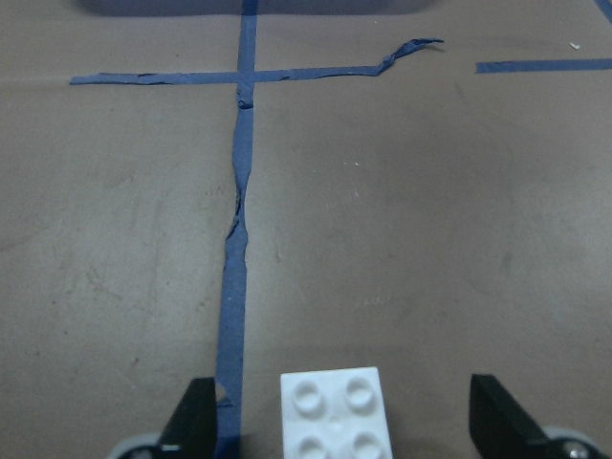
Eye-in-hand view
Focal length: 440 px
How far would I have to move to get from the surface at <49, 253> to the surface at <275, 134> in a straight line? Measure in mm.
120
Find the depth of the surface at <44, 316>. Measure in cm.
17.6
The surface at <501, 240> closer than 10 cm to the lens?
No
